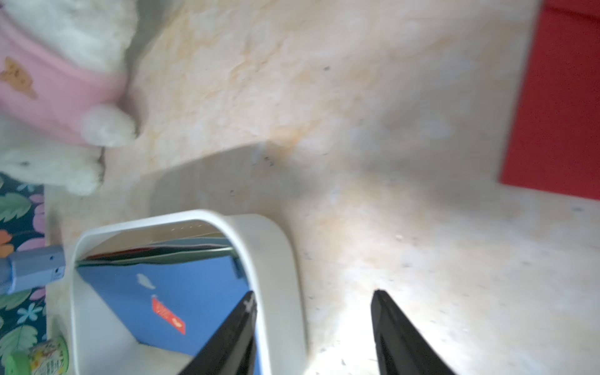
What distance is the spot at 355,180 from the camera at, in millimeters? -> 160 mm
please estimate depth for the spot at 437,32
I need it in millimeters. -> 139 mm
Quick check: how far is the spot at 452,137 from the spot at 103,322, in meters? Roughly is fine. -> 0.34 m
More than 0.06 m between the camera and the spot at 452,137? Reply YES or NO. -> YES
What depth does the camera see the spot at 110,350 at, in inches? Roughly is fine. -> 8 in
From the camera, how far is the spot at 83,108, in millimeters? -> 258 mm
